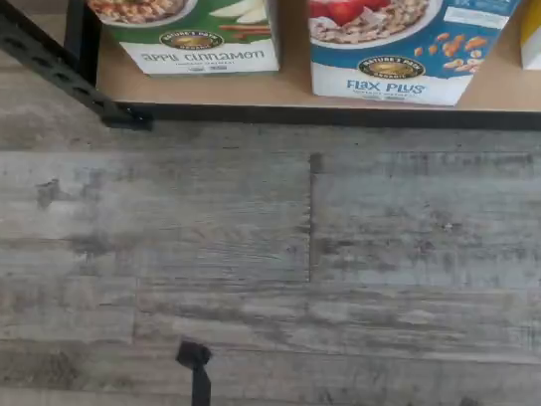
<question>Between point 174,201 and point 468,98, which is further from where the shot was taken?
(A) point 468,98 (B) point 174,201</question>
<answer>B</answer>
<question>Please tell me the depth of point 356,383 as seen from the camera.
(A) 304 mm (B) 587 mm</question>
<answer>B</answer>
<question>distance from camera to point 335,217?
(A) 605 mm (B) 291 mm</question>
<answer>A</answer>
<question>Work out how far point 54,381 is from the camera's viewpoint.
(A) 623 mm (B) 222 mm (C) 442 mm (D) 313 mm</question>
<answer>A</answer>
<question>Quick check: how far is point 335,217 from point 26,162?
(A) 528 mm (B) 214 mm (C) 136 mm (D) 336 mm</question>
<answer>D</answer>
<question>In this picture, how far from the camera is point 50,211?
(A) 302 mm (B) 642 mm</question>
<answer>B</answer>
